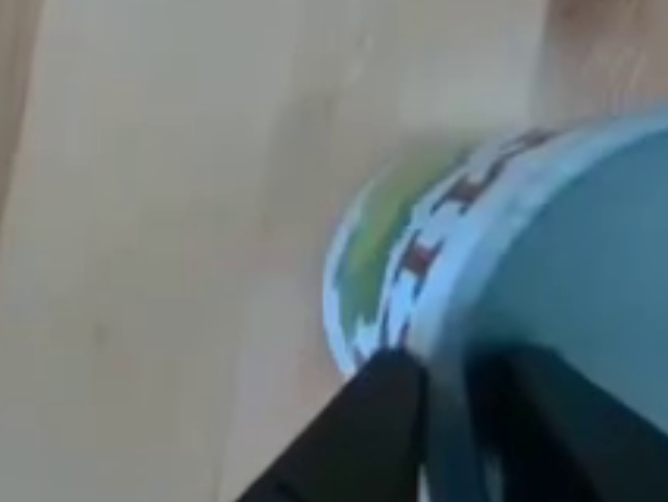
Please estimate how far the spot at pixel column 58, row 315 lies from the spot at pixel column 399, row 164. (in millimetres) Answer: roughly 64 millimetres
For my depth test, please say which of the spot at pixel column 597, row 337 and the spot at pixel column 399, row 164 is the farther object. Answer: I'd go with the spot at pixel column 399, row 164.
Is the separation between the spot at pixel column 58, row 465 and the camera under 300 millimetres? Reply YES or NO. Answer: YES
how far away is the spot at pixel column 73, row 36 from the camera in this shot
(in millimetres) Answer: Estimated at 168 millimetres.
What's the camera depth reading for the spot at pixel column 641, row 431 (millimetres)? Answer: It's roughly 81 millimetres from the lens.
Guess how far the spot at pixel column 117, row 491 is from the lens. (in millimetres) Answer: That's 176 millimetres.
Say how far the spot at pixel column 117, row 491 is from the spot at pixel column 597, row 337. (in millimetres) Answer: I get 101 millimetres.
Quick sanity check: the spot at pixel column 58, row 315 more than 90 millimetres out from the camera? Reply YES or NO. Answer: YES
